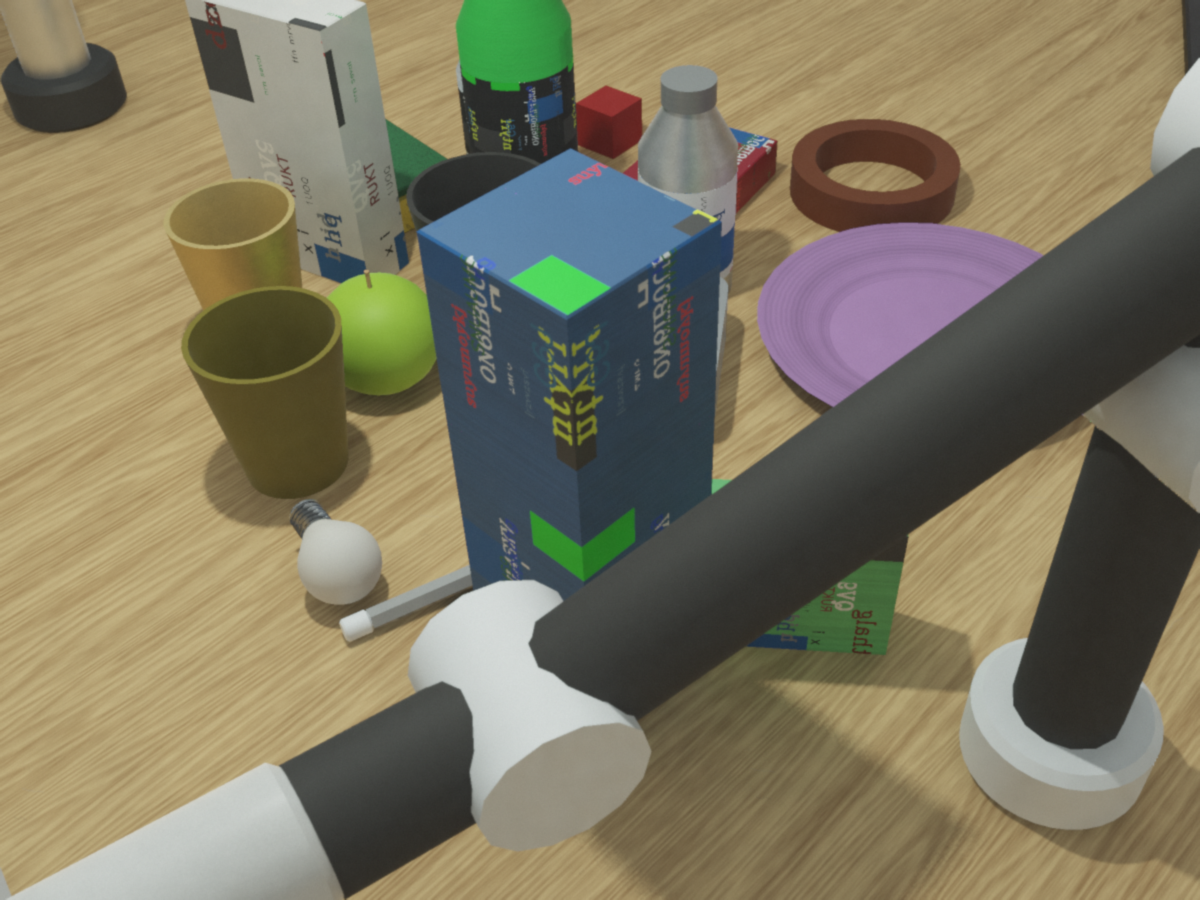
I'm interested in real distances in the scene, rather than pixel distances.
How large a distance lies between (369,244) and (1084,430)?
1.338ft

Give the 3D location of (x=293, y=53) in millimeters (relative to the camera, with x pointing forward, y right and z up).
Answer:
(658, -161, 208)

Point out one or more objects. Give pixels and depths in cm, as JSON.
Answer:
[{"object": "cube", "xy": [609, 121], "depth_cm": 83.8}, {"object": "box", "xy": [307, 123], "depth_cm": 68.6}]

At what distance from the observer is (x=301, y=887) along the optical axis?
0.329m

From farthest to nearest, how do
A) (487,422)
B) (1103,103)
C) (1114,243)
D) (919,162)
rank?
(1103,103) > (919,162) > (487,422) > (1114,243)

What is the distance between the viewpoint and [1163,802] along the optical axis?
0.488 metres

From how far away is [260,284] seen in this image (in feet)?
2.167

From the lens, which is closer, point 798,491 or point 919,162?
point 798,491

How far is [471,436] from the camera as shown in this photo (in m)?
0.441

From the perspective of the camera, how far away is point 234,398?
0.570m

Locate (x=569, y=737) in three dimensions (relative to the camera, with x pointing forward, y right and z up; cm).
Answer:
(34.3, -0.8, -7.9)

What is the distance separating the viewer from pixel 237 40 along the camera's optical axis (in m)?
0.675

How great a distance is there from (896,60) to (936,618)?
54.2cm

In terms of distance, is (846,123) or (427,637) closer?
(427,637)

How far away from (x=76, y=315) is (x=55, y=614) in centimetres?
23.8

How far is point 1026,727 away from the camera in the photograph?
474mm

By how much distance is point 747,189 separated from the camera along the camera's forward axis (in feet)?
2.633

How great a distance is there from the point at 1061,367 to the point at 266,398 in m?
0.365
